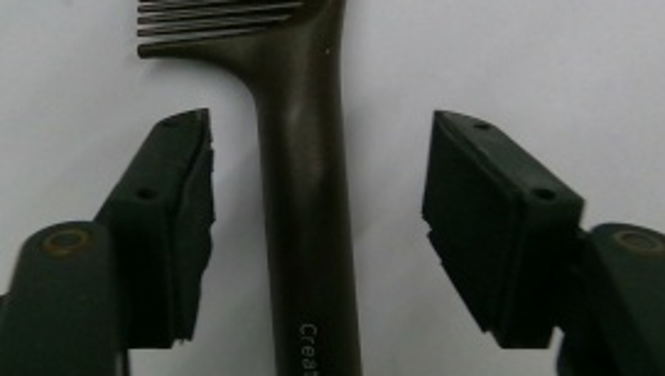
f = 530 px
- how far away is the point at (285, 315) from the camera in this shot
- about 3.9 in
- What's the camera depth reading for the point at (506, 33)?
- about 5.0 in
- the depth at the point at (261, 101)?
- about 4.0 in
- distance camera the point at (187, 20)
- about 4.5 in
- Quick one: depth of the point at (150, 283)?
- about 2.9 in
